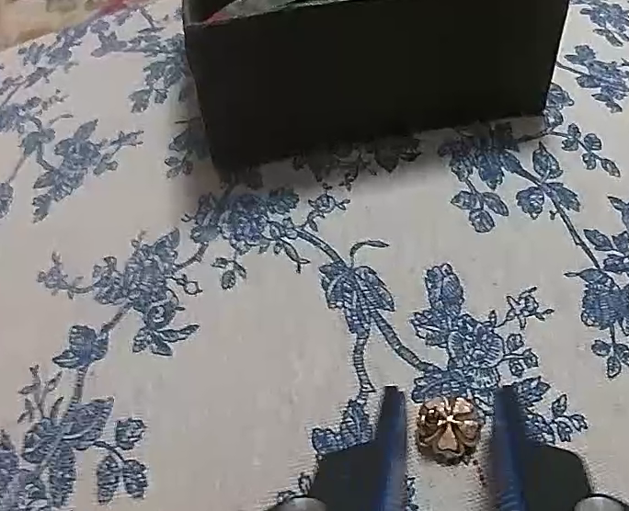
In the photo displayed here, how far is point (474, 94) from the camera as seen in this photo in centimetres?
19.1

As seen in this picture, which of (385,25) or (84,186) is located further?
(84,186)

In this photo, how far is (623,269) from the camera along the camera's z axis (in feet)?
0.497

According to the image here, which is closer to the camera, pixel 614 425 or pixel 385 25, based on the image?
pixel 614 425

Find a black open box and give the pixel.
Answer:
[360, 34]

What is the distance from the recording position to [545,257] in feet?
0.518

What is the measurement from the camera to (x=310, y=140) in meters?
0.192

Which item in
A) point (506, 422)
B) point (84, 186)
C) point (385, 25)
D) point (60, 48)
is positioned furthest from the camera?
point (60, 48)

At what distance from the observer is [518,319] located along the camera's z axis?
0.145 metres

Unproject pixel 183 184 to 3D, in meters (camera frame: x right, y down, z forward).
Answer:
(-0.047, -0.024, 0.194)

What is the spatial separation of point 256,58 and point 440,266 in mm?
83

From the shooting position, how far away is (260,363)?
0.478 ft

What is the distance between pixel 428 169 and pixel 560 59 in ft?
0.346

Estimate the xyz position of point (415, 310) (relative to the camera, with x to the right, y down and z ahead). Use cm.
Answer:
(2.7, 1.5, 15.1)

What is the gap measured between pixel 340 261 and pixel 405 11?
0.258 ft

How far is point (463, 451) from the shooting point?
0.123 meters

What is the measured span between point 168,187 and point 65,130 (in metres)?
0.074

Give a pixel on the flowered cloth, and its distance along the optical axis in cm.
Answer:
(85, 282), 17.0 cm

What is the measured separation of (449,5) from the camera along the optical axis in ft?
0.529
